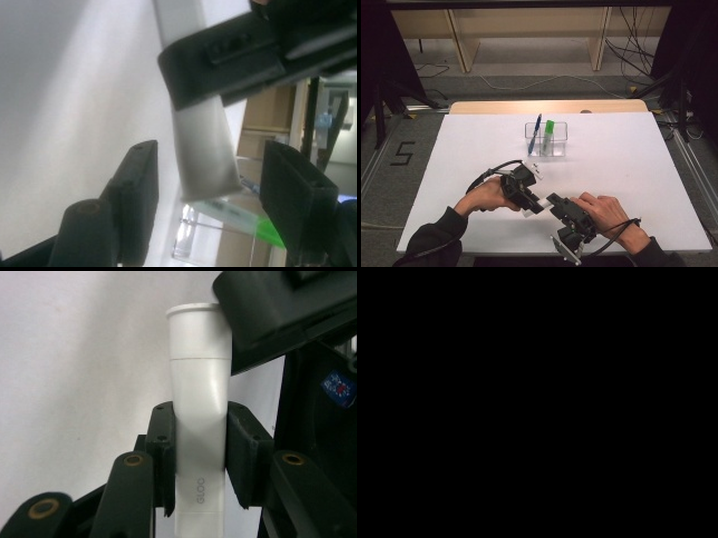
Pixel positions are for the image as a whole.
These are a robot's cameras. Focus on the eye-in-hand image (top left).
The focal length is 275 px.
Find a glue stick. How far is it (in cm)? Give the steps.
Pixel: (234, 215)
Edges: (236, 229), (244, 210)
Size in pixels = √((244 − 236)² + (229 − 210)²) = 21 px
Actual size ≈ 2.1 cm
Depth = focal length × actual size ÷ size in pixels = 275 × 2.1 ÷ 21 = 27.5 cm
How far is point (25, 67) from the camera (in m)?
0.128
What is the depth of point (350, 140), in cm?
359.2
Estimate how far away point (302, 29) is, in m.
0.092
